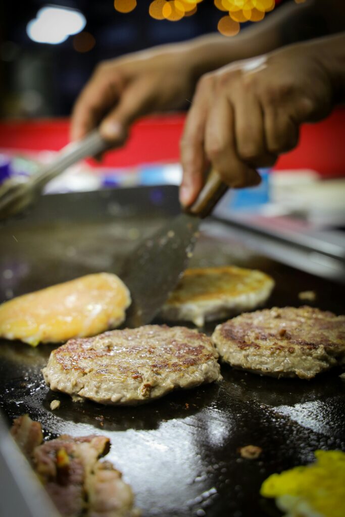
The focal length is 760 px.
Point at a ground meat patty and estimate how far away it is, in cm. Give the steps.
Location: (132, 364)
Endpoints: (44, 373), (216, 356)
Size in the image = sqrt((216 - 44)^2 + (373 - 356)^2) = 173 px
Real size: about 10.5 cm
Distance from the camera = focal length * real size / size in the image = 760 * 10.5 / 173 = 46.1 cm
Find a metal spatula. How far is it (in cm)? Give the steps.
Location: (166, 257)
Endpoints: (125, 323), (217, 174)
Size in the image = sqrt((217 - 125)^2 + (323 - 174)^2) = 175 px
Real size: about 13.3 cm
Distance from the camera = focal length * real size / size in the image = 760 * 13.3 / 175 = 57.8 cm
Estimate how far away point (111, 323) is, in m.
0.527
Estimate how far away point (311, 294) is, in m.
0.582
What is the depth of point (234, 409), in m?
0.439
